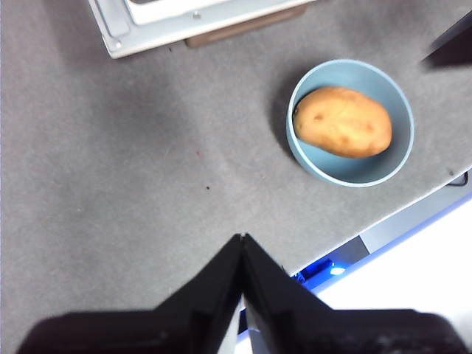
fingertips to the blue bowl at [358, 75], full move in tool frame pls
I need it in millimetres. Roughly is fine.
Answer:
Right by 111mm, up by 50mm, forward by 233mm.
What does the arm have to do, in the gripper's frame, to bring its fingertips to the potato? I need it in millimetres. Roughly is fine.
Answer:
Right by 85mm, up by 14mm, forward by 197mm.
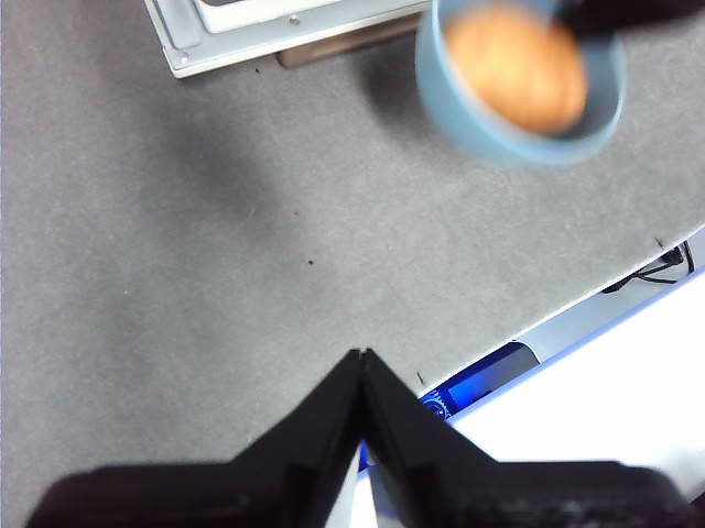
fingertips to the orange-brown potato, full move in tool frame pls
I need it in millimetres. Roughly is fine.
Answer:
Right by 83mm, up by 80mm, forward by 184mm.
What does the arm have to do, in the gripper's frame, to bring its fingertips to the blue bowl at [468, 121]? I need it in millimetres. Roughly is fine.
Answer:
Right by 55mm, up by 50mm, forward by 166mm.
